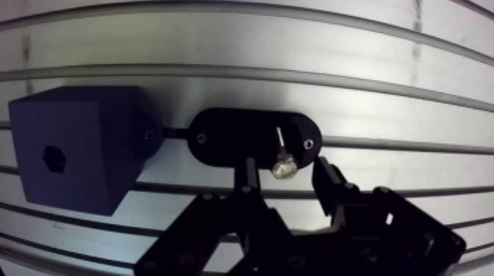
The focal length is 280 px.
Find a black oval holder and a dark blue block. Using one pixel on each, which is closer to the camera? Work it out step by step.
Black oval holder: pixel (227, 138), depth ≈ 21.0 cm
Dark blue block: pixel (81, 143), depth ≈ 14.8 cm
Comparison: 14.8 < 21.0
Answer: dark blue block
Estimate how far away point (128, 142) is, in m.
0.19
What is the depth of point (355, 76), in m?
0.21
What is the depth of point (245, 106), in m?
0.21
